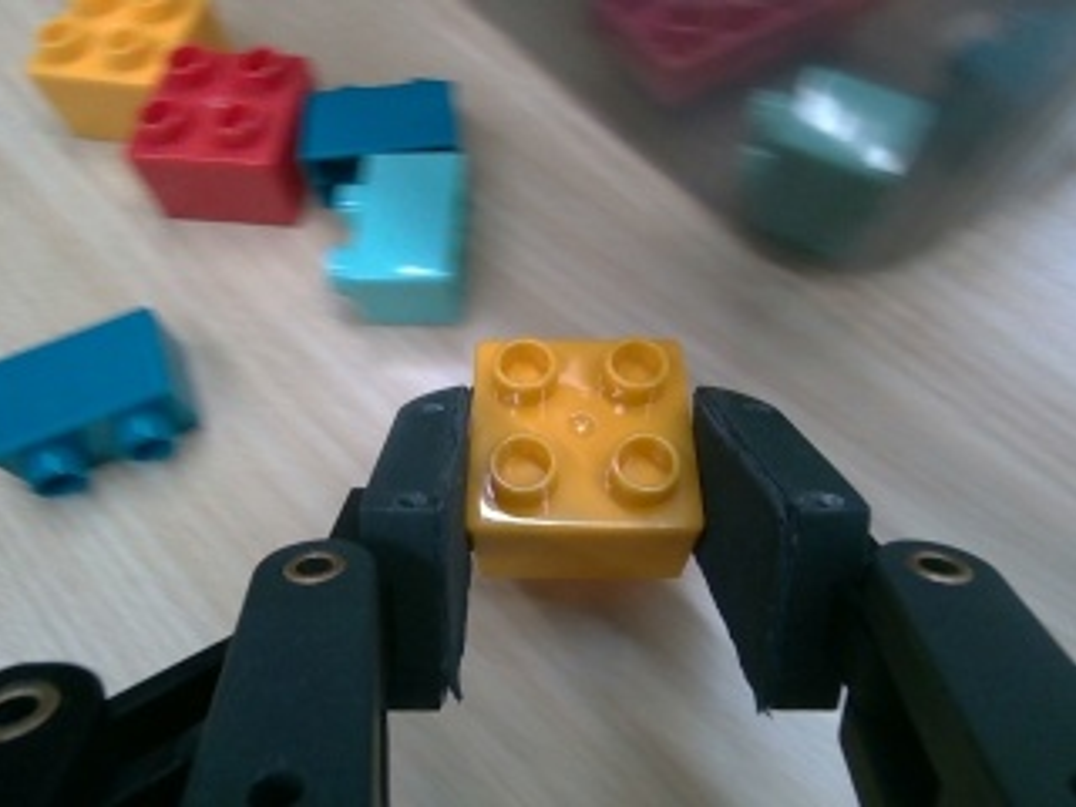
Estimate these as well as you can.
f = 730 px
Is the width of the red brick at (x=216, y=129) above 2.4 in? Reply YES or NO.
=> NO
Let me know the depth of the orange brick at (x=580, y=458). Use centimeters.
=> 8.9 cm
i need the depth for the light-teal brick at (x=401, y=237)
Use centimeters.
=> 13.6 cm
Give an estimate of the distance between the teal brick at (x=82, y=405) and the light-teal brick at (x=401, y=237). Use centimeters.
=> 6.2 cm
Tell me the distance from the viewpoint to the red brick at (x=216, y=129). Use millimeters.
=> 142 mm
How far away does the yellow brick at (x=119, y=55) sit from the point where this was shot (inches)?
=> 6.1 in
